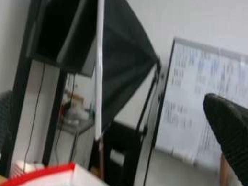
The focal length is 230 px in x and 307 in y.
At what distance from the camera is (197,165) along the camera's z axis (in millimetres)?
2392

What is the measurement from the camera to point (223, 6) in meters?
2.508

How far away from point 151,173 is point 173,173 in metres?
0.238

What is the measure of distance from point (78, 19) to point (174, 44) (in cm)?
155.6

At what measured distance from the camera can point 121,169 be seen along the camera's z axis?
2620 mm

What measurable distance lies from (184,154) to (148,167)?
41.6cm

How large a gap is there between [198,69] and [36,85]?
174.7 cm

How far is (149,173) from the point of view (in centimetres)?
270.5

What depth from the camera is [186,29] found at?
2536mm

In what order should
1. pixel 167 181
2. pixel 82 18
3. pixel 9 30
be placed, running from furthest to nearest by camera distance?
pixel 167 181 > pixel 82 18 > pixel 9 30

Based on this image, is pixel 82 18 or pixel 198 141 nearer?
pixel 82 18

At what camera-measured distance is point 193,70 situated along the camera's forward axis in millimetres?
2380

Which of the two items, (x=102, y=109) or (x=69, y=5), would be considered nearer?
(x=69, y=5)

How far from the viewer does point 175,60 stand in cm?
239.7

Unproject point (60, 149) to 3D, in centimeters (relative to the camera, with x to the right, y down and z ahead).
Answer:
(-49.4, 33.1, 174.5)

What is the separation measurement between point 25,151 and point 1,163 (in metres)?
0.219

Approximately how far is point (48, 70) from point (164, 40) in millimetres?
1652

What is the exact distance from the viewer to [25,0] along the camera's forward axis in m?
0.884

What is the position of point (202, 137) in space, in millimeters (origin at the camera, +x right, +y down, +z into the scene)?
(740, 322, 2372)

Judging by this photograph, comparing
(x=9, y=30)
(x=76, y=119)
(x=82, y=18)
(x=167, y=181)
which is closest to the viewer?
(x=9, y=30)

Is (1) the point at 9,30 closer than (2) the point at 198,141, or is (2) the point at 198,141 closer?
(1) the point at 9,30

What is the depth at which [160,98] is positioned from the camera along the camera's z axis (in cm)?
254.0

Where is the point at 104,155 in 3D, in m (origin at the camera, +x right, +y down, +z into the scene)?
(-0.230, 0.538, 2.638)
